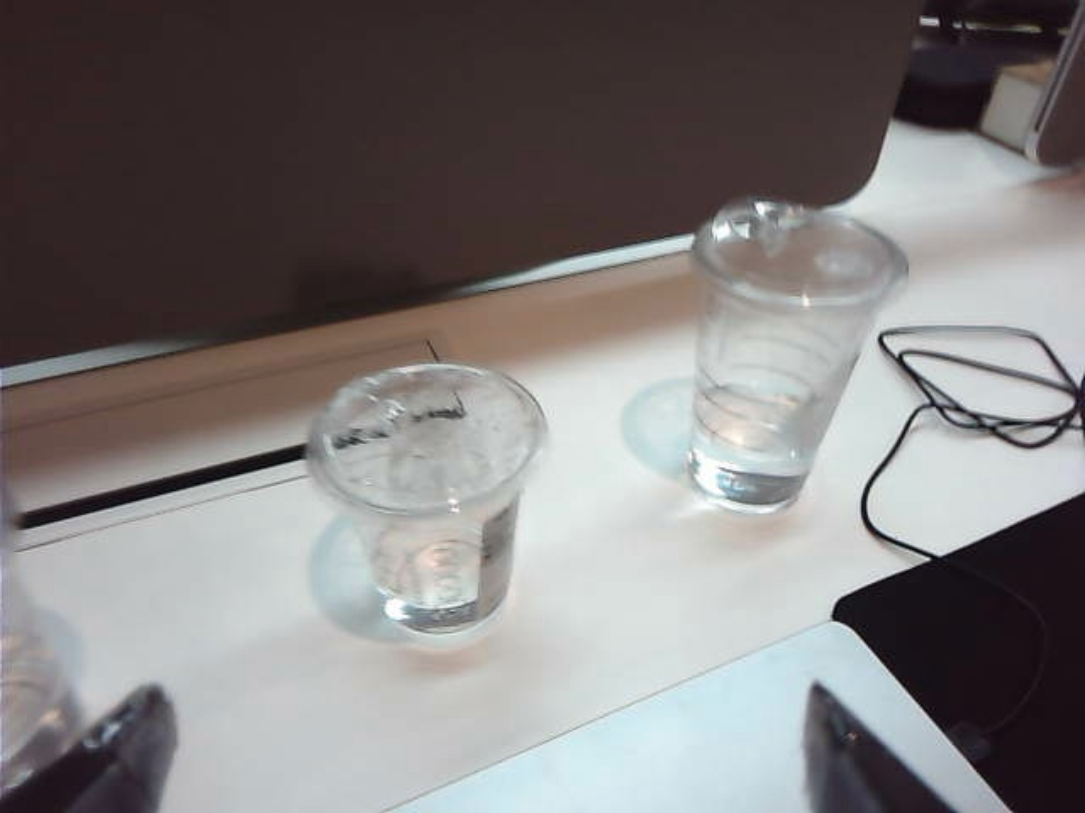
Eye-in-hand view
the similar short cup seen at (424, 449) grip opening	8 centimeters
